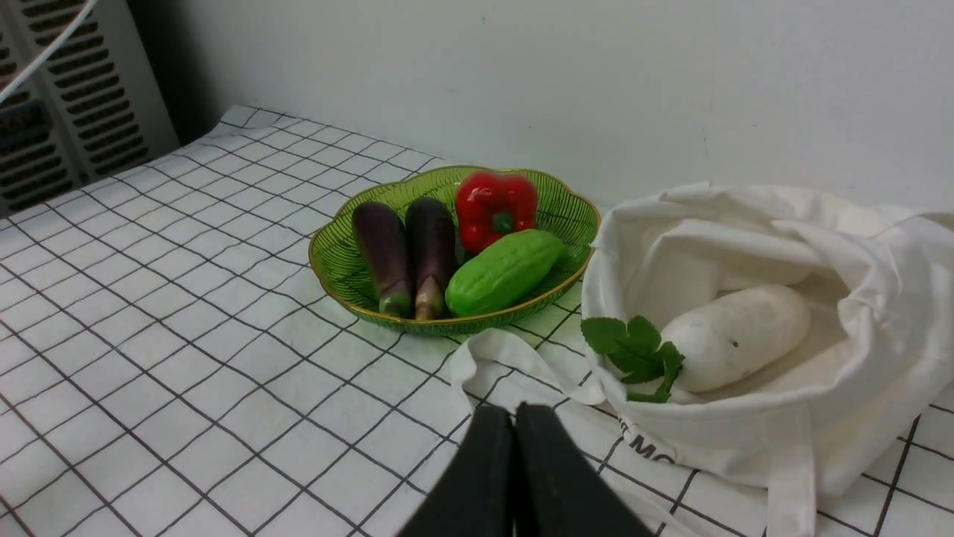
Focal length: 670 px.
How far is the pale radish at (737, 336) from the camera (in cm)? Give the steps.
Real span ≈ 5.0 cm
Edge pixels: (720, 298), (753, 372)
Span in pixels = √((753 − 720)² + (372 − 298)²) = 81 px
Depth = focal length × real span ÷ span in pixels = 670 × 5.0 ÷ 81 = 41.4 cm
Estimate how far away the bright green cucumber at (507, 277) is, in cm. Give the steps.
Real span ≈ 4.5 cm
Edge pixels: (486, 248), (521, 297)
Span in pixels = √((521 − 486)² + (297 − 248)²) = 60 px
Depth = focal length × real span ÷ span in pixels = 670 × 4.5 ÷ 60 = 50.2 cm
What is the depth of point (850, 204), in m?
0.441
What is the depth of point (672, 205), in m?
0.457
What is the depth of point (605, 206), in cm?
65.5
